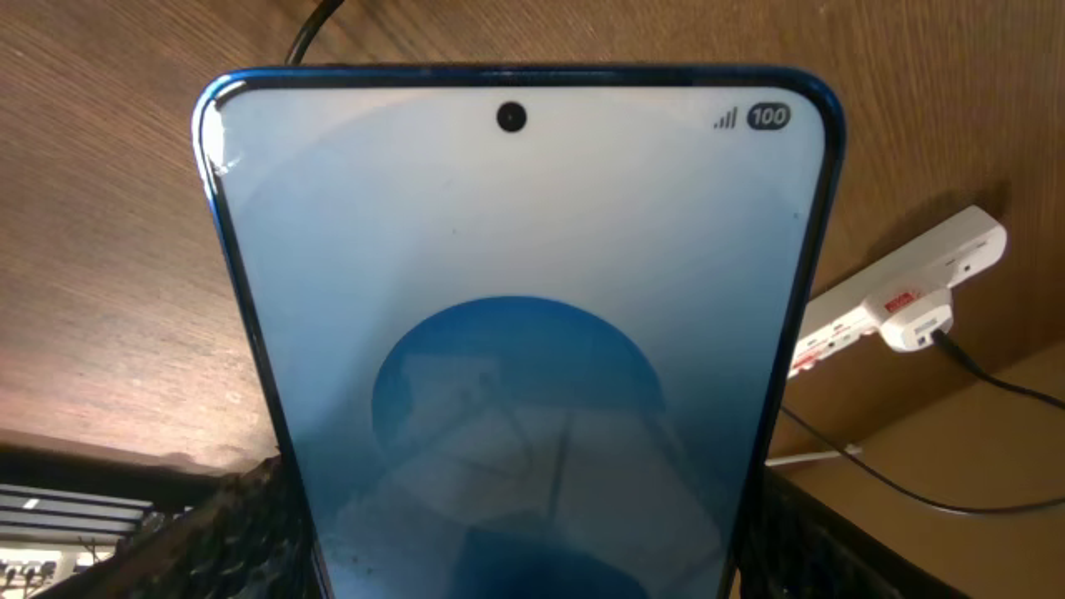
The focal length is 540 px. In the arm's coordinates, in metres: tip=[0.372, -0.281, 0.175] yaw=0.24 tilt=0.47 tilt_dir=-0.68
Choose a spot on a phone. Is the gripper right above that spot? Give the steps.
Phone: at (520, 235)
Where the gripper would land: (528, 491)
Error right in the image ≈ 0.002 m
Error up in the image ≈ 0.049 m
Image right, in the arm's axes = (cos(yaw), sin(yaw)) = (cos(0.24), sin(0.24)) = (0.971, 0.238)
Image up, in the arm's axes = (-sin(yaw), cos(yaw)) = (-0.238, 0.971)
Move = error right × image right + error up × image up = 0.002 × (0.971, 0.238) + 0.049 × (-0.238, 0.971) = (-0.010, 0.048) m
Goal = tip + move = (0.372, -0.281) + (-0.010, 0.048) = (0.362, -0.233) m
Distance to move = √((-0.010)² + 0.048²) = 0.049 m
Lined up (within 0.02 m)? 0.049 ≥ 0.02, so no
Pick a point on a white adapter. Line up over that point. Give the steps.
White adapter: at (892, 300)
Where the gripper would land: (528, 491)
Error right in the image ≈ 0.311 m
Error up in the image ≈ -0.187 m (measured in the arm's xy plane; from this camera angle, the point appears above the landing spot)
Image right, in the arm's axes = (cos(yaw), sin(yaw)) = (cos(0.24), sin(0.24)) = (0.971, 0.238)
Image up, in the arm's axes = (-sin(yaw), cos(yaw)) = (-0.238, 0.971)
Move = error right × image right + error up × image up = 0.311 × (0.971, 0.238) + (-0.187) × (-0.238, 0.971) = (0.346, -0.108) m
Goal = tip + move = (0.372, -0.281) + (0.346, -0.108) = (0.718, -0.389) m
Distance to move = √(0.346² + (-0.108)²) = 0.362 m
Lined up before moving (within 0.02 m)? 0.362 ≥ 0.02, so no
